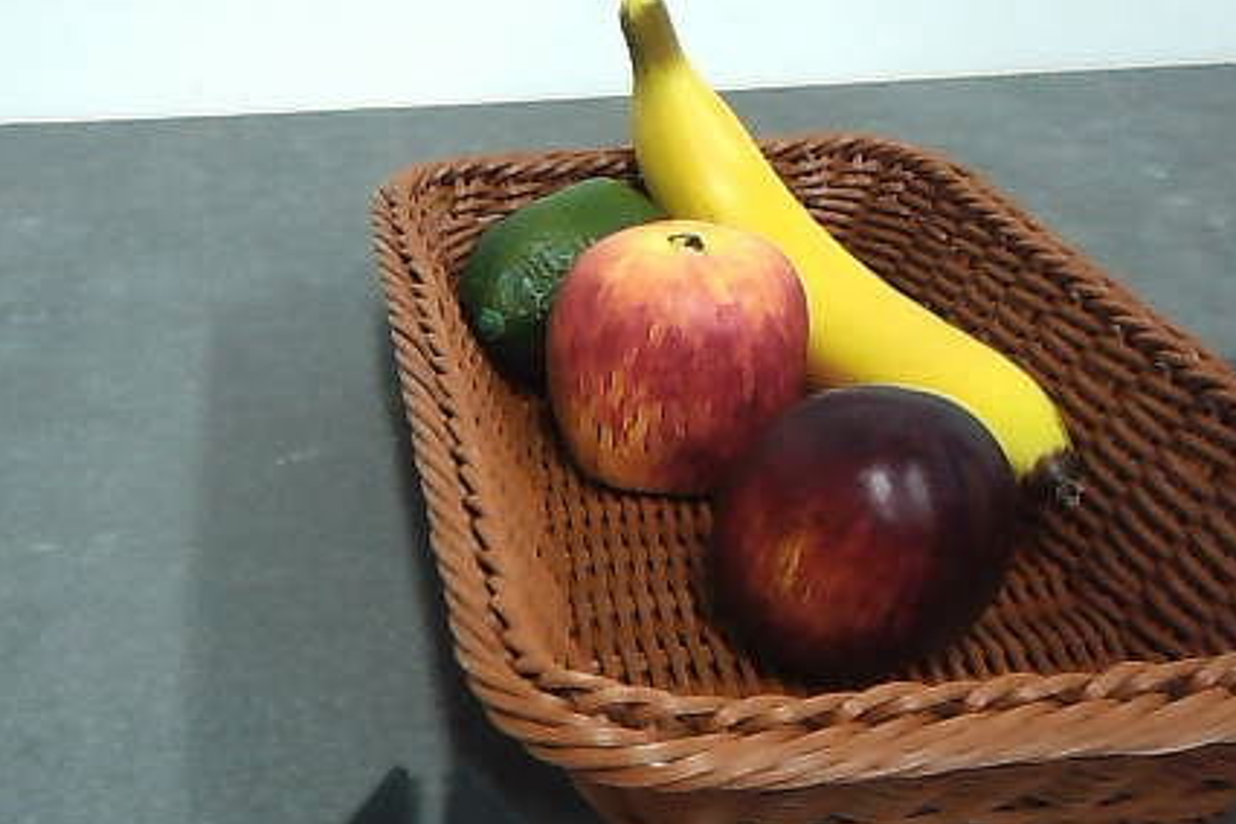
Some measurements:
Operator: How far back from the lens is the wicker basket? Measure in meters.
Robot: 0.221 metres
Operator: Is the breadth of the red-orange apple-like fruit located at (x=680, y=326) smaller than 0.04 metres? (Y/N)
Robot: N
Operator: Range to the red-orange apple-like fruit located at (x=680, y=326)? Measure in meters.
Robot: 0.328 metres
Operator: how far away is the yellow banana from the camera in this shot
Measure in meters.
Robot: 0.411 metres
